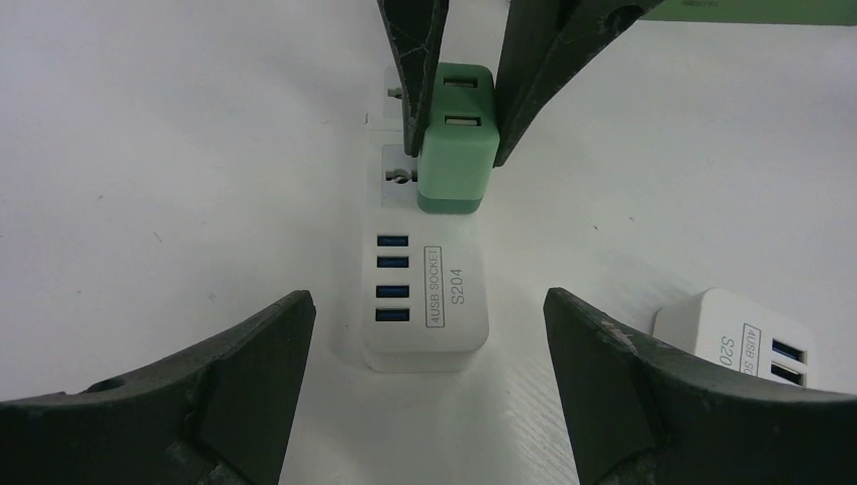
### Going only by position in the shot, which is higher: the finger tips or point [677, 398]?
The finger tips

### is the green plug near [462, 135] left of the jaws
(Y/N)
N

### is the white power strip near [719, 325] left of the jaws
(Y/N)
N

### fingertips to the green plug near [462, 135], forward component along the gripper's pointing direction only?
About 0.040 meters

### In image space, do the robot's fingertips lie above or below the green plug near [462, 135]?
Below

